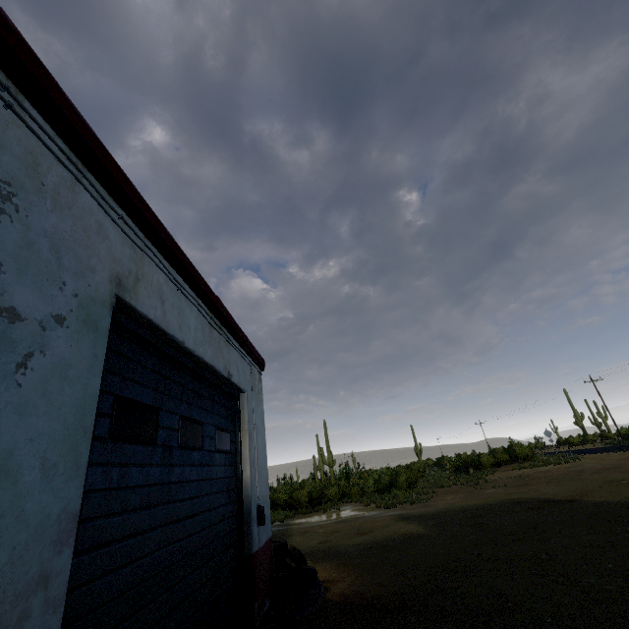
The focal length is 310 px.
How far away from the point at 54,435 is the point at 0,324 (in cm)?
65

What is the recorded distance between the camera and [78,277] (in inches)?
81.0

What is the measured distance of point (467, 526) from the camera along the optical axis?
9477 millimetres

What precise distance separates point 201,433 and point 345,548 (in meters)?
7.69

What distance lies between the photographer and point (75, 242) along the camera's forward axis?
6.84 feet

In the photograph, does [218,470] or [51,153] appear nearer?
[51,153]

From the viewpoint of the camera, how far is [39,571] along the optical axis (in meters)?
1.51

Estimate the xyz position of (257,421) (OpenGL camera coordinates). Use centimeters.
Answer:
(-112, -207, -611)

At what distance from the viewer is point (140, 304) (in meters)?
2.73

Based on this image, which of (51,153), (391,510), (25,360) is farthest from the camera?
(391,510)

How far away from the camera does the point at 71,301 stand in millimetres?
1971

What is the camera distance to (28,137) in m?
1.85

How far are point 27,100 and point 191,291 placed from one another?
2257 mm

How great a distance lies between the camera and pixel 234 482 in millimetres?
4812

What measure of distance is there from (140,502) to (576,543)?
8.23m

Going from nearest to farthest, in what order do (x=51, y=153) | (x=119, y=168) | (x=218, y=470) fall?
1. (x=51, y=153)
2. (x=119, y=168)
3. (x=218, y=470)

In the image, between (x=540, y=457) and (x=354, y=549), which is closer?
(x=354, y=549)

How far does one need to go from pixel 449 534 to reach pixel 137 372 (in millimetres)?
9829

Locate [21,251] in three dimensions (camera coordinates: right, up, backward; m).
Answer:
(-1.57, 0.34, -1.68)

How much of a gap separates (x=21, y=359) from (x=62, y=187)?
1.16m

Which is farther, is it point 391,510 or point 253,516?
point 391,510

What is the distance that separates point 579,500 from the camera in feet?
34.4

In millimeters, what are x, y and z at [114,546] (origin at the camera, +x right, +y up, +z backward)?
(-1412, -1641, -2221)
